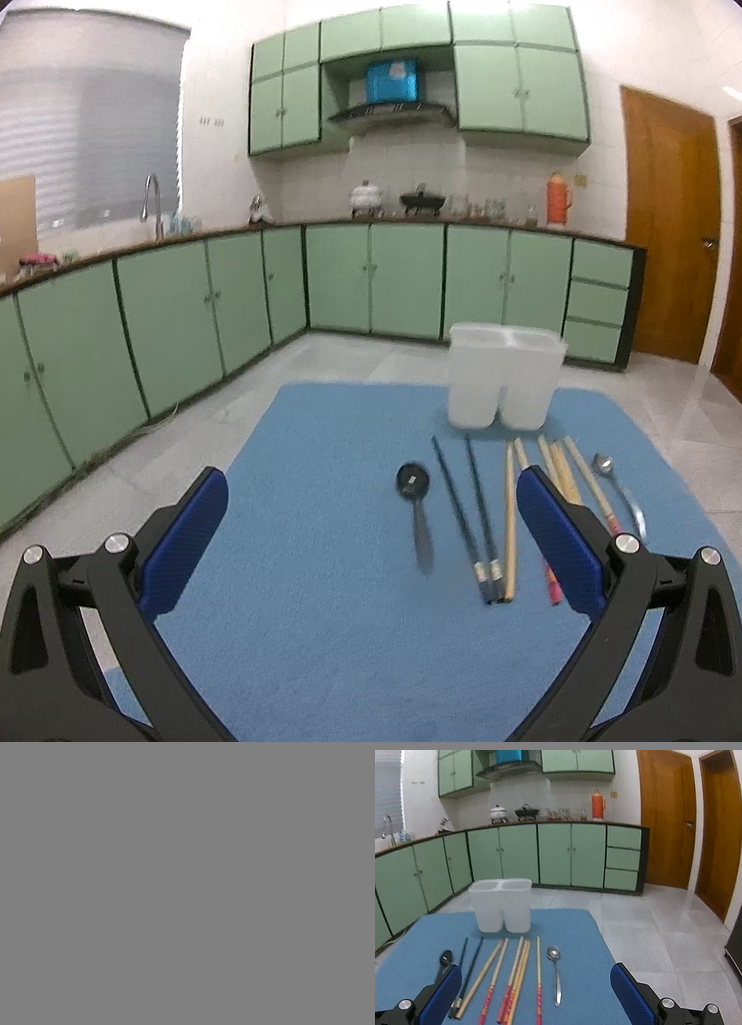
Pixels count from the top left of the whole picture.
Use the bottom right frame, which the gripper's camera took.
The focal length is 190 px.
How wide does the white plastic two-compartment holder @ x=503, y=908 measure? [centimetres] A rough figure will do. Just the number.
15
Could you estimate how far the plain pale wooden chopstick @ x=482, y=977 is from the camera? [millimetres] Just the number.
338
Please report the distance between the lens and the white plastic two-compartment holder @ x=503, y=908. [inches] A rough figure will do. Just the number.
18
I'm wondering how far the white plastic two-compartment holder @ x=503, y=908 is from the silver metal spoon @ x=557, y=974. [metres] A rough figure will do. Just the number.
0.21
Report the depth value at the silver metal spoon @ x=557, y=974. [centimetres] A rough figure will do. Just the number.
34
